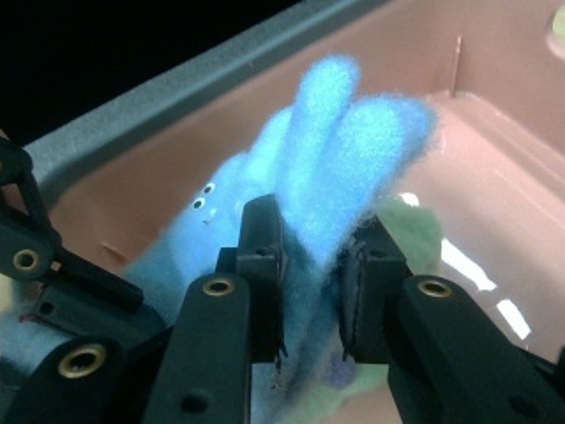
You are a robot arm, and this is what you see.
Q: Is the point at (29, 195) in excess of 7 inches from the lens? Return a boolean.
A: False
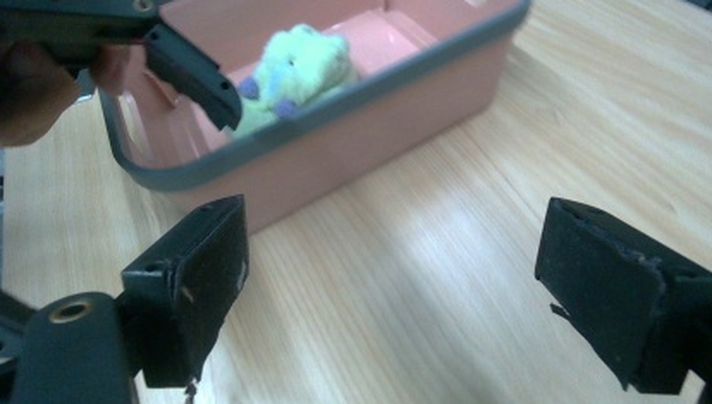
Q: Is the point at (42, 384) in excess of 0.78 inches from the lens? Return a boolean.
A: True
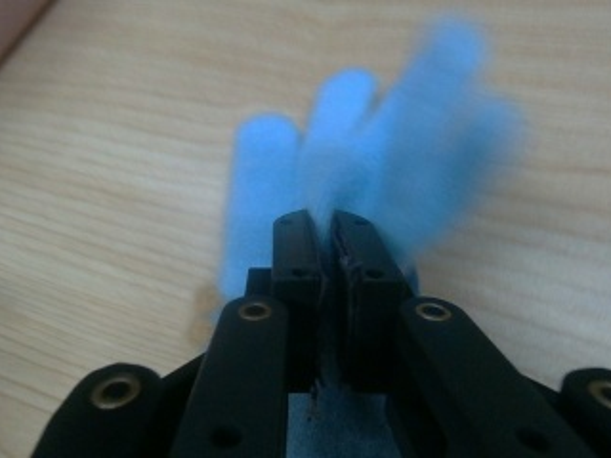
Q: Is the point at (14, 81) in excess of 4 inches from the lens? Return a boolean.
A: True
